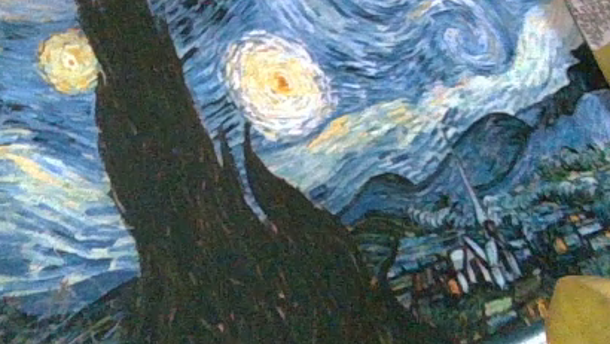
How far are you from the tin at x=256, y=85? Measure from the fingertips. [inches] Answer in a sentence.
The tin at x=256, y=85 sits 1.7 in from the gripper's fingertips.
